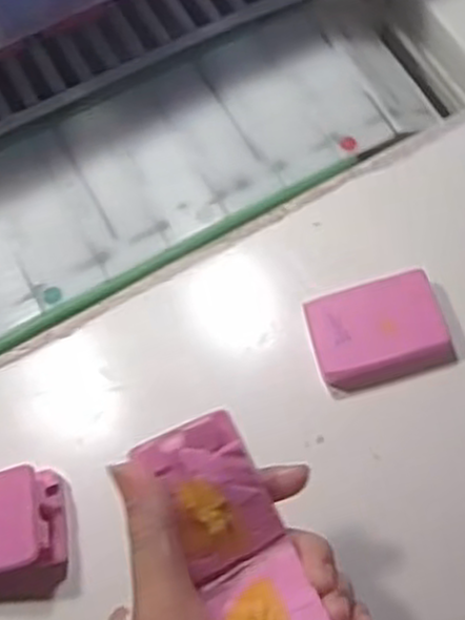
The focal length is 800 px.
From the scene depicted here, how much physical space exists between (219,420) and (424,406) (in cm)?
13.4

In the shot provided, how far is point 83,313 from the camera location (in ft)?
1.51

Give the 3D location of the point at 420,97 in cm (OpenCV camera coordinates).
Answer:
(12.2, -13.9, 50.3)

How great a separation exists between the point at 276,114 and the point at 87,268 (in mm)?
144

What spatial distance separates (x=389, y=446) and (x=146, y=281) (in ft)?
0.54

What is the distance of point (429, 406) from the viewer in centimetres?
41.5

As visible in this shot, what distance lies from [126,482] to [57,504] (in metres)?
0.11

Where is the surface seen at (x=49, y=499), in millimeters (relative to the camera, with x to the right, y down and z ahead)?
(-87, 93, 415)

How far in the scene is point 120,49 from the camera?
1.723 ft

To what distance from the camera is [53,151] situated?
0.50 meters

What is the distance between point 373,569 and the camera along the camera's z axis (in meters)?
0.39

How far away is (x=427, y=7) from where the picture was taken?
0.51m

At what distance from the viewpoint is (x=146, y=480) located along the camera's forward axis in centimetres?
32.3

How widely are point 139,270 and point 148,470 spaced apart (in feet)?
0.53

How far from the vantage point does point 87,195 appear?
481 mm

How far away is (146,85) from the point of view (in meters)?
0.50

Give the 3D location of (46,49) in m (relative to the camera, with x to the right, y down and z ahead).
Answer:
(-0.116, -0.168, 0.531)
